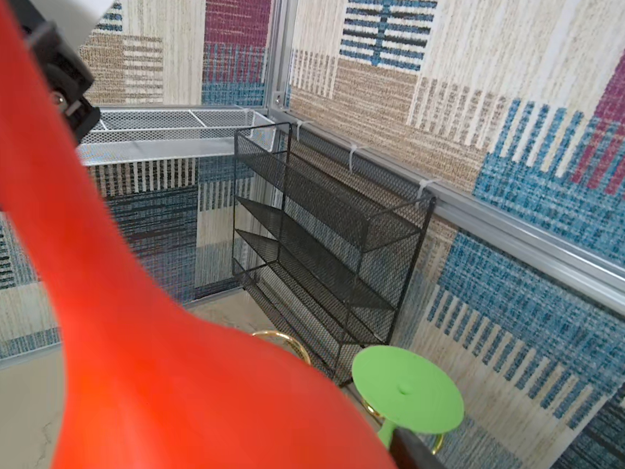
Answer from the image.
How far is the spot at pixel (315, 156) from the spot at pixel (474, 11)? In centimeters, please.
29.5 cm
How far is the spot at pixel (569, 366) from the spot at pixel (344, 31)? In centimeters, please.
53.0 cm
How far is the spot at pixel (183, 130) from the spot at pixel (466, 385)? In centimeters, please.
57.9 cm
